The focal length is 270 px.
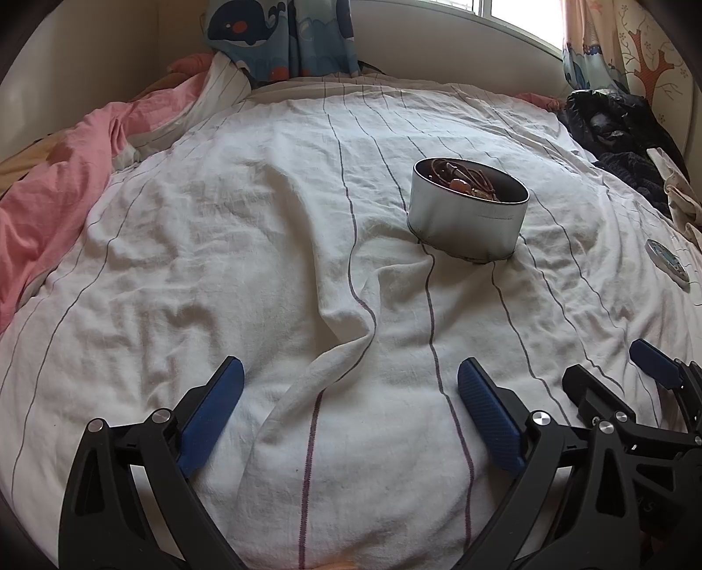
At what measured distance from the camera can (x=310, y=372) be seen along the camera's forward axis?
0.101 m

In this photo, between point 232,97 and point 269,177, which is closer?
point 269,177

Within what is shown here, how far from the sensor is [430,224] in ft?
0.608

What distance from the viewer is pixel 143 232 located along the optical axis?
18.5 centimetres

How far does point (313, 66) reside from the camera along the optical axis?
0.698m

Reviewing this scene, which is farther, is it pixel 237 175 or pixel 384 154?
pixel 384 154

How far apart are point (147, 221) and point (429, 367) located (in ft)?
0.836

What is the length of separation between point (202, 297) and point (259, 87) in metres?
0.892

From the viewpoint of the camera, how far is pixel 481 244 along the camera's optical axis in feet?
0.561

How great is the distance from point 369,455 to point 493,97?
42.95 inches

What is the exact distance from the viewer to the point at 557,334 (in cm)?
13.0

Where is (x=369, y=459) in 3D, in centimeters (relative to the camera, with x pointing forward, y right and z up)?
(7.6, 0.7, -5.7)

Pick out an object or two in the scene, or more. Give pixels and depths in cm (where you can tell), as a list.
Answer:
- crumpled pink blanket [48,197]
- white striped bedsheet [219,245]: 16.8 cm
- round silver metal tin [467,217]: 16.1 cm

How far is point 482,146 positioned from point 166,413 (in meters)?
0.502

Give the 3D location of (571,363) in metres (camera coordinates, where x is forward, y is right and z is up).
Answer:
(0.113, 0.130, -0.045)

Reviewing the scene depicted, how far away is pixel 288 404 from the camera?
0.092m

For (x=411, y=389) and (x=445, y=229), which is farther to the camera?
(x=445, y=229)

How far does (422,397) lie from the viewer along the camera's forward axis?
10.4 cm
